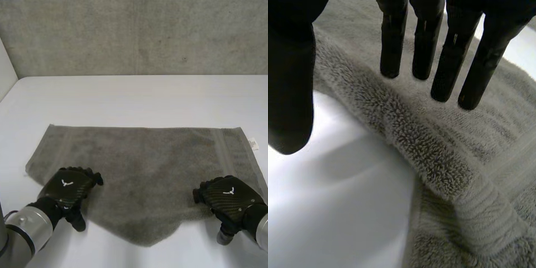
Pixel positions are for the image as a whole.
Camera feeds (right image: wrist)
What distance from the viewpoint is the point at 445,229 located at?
0.507 feet

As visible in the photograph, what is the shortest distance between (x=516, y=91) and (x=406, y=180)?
0.226 metres

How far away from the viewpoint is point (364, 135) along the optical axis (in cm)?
18.1

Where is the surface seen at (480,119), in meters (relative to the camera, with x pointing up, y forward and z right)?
(0.016, 0.244, 0.085)

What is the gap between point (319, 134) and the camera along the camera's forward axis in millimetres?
169

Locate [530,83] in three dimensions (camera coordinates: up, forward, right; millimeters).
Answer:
(73, 324, 183)

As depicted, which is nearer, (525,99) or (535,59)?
(525,99)

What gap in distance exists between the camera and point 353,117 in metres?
0.187

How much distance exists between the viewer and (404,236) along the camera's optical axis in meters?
0.148

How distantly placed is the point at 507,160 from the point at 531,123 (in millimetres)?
82

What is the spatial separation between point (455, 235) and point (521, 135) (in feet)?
0.503

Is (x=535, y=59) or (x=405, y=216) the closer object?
(x=405, y=216)

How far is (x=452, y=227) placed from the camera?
155mm

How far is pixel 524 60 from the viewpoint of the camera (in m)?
0.447

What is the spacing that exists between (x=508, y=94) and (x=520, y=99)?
0.018 meters

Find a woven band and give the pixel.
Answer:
(492,217)

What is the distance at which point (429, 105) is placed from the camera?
0.762 ft
